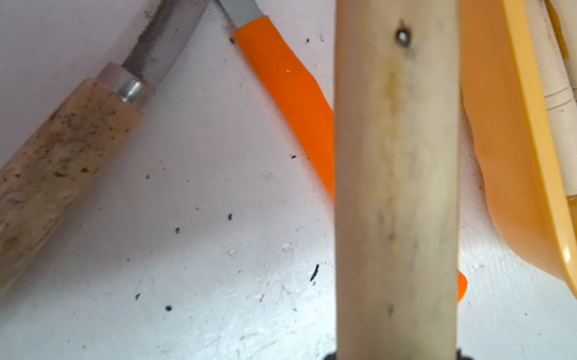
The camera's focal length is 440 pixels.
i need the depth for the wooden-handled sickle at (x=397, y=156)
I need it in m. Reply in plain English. It's roughly 0.067 m from the lens.
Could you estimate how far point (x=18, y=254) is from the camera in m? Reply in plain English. Maybe 0.161 m.
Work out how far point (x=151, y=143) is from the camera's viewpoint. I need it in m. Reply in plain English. Approximately 0.182 m.
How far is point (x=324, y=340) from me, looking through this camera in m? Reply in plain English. Somewhere near 0.200 m.
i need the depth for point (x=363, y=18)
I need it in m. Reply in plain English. Roughly 0.065 m from the viewpoint.
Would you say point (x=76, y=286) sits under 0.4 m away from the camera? Yes
